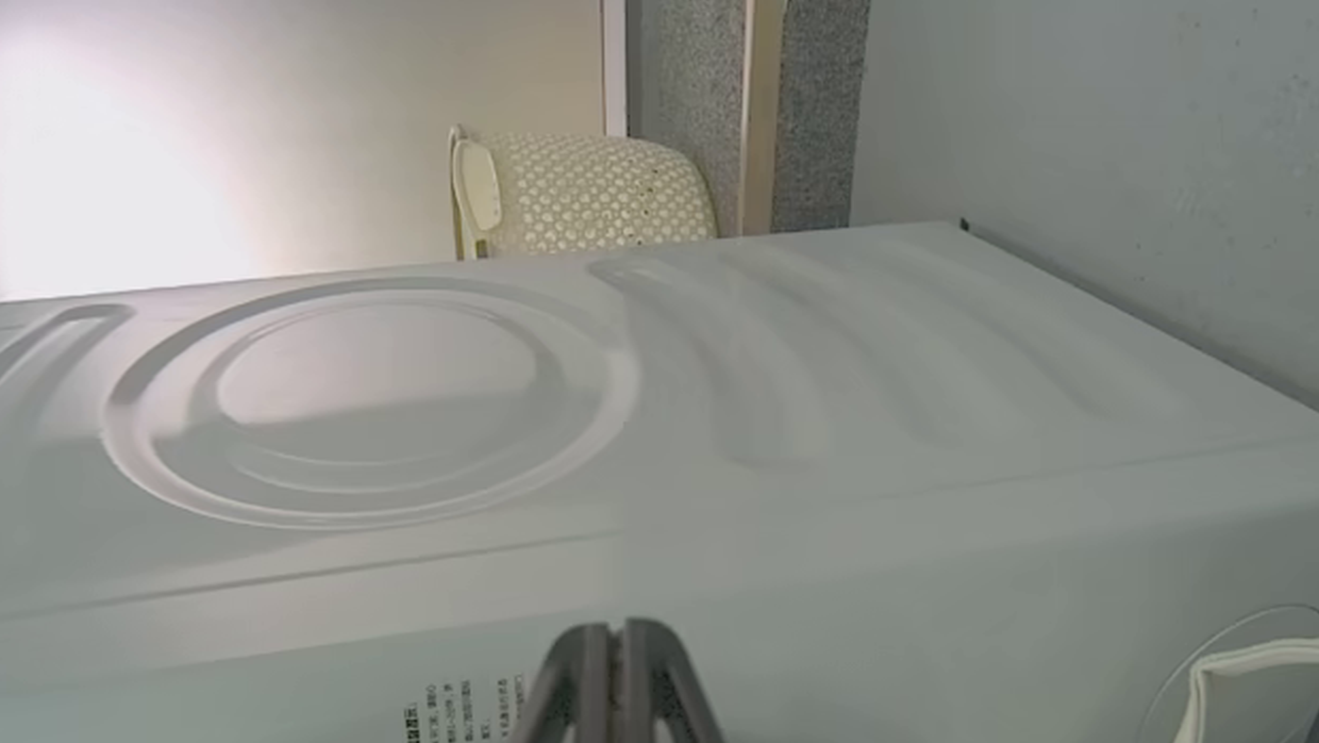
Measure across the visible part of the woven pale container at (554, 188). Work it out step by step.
Actual span ≈ 25.2 cm
Opposite edges: (453, 193), (704, 182)
Span in pixels = √((704 - 453)² + (193 - 182)²) = 251 px
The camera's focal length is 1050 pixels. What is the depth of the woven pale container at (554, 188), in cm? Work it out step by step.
Distance from the camera = focal length × actual span / span in pixels = 1050 × 25.2 / 251 = 105.4 cm
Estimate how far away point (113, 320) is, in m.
0.599
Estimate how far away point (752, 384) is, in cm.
55.4
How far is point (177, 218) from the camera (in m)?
1.202
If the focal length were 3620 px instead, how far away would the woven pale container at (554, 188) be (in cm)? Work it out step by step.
Distance from the camera = focal length × actual span / span in pixels = 3620 × 25.2 / 251 = 363.4 cm
